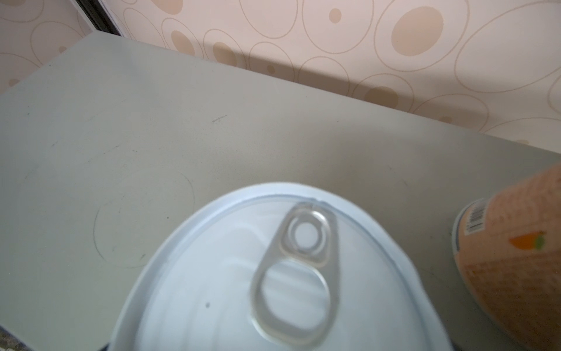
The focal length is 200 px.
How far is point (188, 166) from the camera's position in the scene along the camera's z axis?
13.6 centimetres

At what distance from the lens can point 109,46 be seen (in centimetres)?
20.2

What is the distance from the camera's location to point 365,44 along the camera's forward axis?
11.78 inches

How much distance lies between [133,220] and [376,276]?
0.14 m

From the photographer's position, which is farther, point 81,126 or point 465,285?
point 81,126

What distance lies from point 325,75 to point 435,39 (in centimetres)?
16.3

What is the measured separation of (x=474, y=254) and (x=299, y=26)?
0.35 m

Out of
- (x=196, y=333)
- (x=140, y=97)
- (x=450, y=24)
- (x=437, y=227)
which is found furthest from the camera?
(x=450, y=24)

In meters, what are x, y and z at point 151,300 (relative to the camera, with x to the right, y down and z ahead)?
(-0.065, 0.060, 0.100)

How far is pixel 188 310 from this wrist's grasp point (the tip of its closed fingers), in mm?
48

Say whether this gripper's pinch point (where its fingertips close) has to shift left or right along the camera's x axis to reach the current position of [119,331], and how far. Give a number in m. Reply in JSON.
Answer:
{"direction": "left", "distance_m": 0.051}

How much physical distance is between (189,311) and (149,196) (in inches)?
2.75

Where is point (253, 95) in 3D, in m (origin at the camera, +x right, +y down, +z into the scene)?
(-0.023, -0.062, 0.167)

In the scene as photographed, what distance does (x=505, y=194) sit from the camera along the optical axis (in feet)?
0.31

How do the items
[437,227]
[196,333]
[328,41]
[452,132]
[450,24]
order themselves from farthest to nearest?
1. [328,41]
2. [450,24]
3. [452,132]
4. [437,227]
5. [196,333]

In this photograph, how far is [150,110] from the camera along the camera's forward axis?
161 mm

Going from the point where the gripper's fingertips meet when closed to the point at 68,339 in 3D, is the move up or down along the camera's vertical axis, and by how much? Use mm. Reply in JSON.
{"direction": "down", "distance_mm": 24}

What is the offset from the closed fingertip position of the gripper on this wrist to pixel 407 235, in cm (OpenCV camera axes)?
(7.4, -1.7, 1.9)

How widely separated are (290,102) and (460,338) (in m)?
0.17

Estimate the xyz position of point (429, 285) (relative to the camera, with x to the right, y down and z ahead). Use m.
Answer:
(0.077, 0.055, 0.102)

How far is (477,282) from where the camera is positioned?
0.09 m

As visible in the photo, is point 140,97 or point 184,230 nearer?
point 184,230

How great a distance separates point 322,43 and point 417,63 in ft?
0.48

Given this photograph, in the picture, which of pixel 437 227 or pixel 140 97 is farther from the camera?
pixel 140 97

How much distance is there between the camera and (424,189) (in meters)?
0.13

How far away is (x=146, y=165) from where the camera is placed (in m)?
0.14

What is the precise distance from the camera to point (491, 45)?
0.24 meters
